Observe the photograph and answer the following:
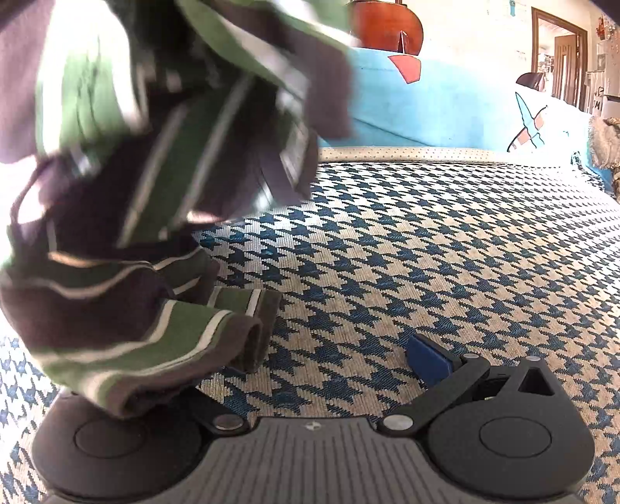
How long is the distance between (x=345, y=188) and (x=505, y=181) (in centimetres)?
28.0

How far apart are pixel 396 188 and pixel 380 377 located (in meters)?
0.247

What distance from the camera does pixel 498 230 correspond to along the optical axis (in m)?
0.259

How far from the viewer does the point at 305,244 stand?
24.2 centimetres

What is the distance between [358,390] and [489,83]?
0.553 m

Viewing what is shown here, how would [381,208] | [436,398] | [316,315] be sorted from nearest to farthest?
[436,398]
[316,315]
[381,208]

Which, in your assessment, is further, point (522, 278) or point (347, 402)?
point (522, 278)

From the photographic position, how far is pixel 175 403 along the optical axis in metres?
0.067

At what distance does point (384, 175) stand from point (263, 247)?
8.07 inches

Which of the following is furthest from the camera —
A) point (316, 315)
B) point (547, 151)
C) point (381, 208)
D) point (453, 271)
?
point (547, 151)

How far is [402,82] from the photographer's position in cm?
34.6

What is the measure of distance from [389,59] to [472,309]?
36.9 centimetres

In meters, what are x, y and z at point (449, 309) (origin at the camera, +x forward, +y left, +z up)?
(0.180, -0.094, -0.028)

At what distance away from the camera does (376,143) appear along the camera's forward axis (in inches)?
14.63

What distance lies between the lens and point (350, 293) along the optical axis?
196 mm

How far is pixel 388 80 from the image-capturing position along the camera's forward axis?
13.45 inches

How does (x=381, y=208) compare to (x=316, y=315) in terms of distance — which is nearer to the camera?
(x=316, y=315)

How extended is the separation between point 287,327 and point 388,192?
0.216 m

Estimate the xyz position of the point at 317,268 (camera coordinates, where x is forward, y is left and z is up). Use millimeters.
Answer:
(217, -4, 0)

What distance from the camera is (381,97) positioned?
0.347 m

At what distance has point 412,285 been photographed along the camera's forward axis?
200 millimetres

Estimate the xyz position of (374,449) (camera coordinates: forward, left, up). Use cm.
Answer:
(4.9, -1.3, -3.7)
